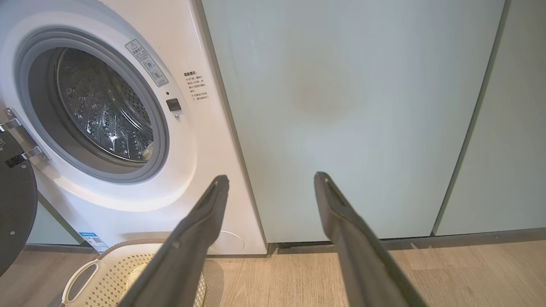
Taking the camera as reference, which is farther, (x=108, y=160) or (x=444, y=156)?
(x=108, y=160)

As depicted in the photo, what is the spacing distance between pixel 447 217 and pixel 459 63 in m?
0.356

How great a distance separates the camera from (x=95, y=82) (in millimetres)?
452

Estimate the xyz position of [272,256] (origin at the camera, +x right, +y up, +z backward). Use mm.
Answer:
(-1, -309, -622)

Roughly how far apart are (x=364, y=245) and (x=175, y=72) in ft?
1.220

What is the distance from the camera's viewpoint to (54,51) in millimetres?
388

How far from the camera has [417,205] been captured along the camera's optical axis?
0.462 meters

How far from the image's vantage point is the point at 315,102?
1.159ft

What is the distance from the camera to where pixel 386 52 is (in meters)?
0.306

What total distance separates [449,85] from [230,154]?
0.398m

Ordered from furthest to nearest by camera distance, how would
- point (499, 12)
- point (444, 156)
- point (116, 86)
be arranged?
1. point (116, 86)
2. point (444, 156)
3. point (499, 12)

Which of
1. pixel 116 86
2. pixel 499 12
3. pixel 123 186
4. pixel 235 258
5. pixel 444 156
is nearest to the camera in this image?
pixel 499 12

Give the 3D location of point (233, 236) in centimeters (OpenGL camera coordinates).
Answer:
(-10.9, -22.4, -56.5)

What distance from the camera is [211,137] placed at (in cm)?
40.4

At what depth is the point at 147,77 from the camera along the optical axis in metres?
0.369

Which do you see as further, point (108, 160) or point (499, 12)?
point (108, 160)

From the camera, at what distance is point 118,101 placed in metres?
0.463

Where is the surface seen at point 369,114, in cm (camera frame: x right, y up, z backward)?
(16.6, 6.8, -35.9)

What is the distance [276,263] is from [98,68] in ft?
2.149

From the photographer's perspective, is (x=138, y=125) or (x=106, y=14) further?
(x=138, y=125)

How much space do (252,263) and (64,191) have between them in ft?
1.811

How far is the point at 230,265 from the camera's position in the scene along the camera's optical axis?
619 mm

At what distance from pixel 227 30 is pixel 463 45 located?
0.348 m
